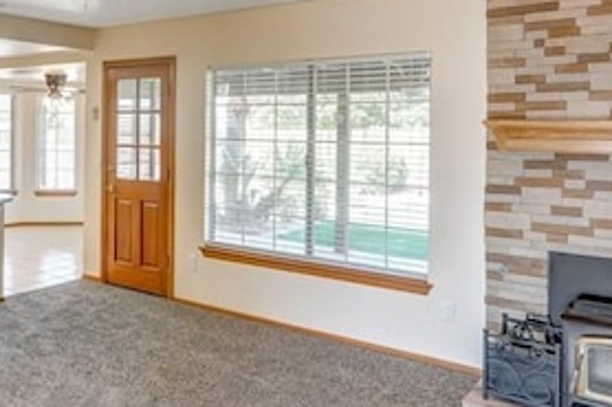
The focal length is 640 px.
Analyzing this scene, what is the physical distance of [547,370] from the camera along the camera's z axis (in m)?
3.70

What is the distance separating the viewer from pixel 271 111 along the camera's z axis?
15.9 feet

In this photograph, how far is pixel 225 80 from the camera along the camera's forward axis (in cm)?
501

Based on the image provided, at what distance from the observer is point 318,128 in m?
4.67

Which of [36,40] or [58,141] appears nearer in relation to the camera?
[36,40]

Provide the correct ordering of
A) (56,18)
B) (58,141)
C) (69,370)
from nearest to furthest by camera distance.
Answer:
(69,370) → (56,18) → (58,141)

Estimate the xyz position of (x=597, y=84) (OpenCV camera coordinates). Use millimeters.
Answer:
(1501, -663, 3802)

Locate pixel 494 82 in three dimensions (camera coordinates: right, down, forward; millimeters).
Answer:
(1058, -733, 4042)

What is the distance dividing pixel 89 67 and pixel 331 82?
2.45m

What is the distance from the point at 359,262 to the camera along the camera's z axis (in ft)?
15.1

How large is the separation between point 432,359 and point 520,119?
1559 millimetres

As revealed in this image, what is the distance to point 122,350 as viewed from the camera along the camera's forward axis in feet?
13.4

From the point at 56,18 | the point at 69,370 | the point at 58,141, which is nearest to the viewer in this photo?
the point at 69,370

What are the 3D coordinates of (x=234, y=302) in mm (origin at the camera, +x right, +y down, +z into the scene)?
(-586, 751, 5065)

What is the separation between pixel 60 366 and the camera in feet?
12.2

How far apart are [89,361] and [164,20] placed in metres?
2.81

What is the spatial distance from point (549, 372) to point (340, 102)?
201 cm

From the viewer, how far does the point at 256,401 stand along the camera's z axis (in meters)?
3.54

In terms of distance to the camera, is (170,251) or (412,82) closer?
(412,82)

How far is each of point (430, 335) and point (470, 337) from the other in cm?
23

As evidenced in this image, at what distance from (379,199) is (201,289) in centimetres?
166

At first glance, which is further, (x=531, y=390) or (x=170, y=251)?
(x=170, y=251)

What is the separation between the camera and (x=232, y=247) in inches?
199
